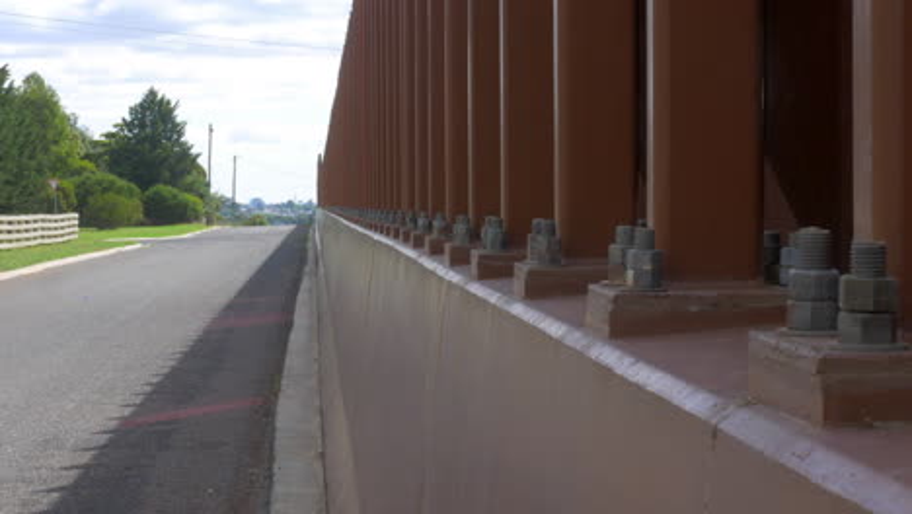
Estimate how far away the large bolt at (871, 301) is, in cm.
121.8
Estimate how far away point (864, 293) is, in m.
1.224
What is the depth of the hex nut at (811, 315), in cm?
129.8
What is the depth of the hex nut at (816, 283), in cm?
131.2
